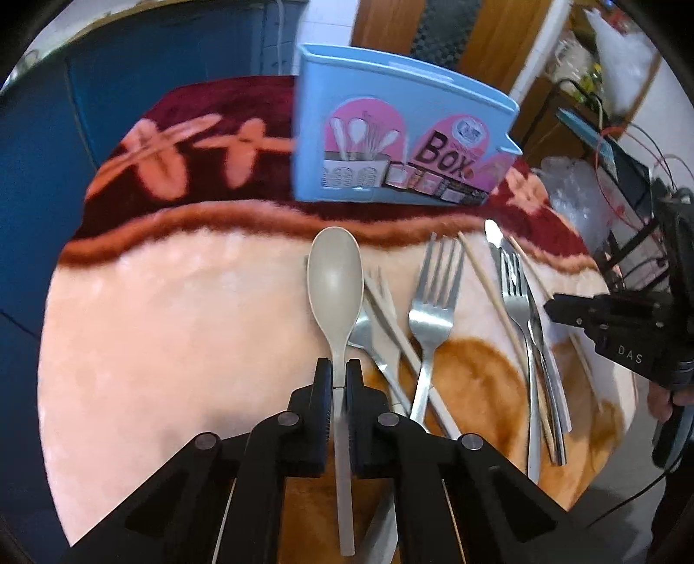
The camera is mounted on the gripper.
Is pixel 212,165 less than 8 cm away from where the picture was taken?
nope
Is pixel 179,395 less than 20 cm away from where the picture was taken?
yep
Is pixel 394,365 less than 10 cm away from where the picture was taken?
nope
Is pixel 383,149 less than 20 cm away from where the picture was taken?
yep
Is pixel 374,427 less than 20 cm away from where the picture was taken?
yep
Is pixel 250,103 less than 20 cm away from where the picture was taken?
nope
